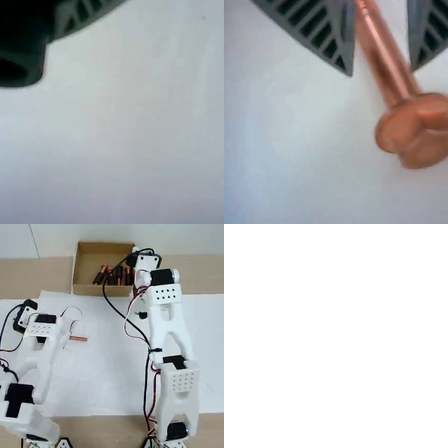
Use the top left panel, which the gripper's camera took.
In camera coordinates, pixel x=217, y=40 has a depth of 18.8cm.
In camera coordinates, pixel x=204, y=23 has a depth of 18.6cm.
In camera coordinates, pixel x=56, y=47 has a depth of 19.7cm.
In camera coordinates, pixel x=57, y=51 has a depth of 19.7cm.
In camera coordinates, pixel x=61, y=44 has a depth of 19.6cm.
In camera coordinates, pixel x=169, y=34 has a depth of 18.9cm.
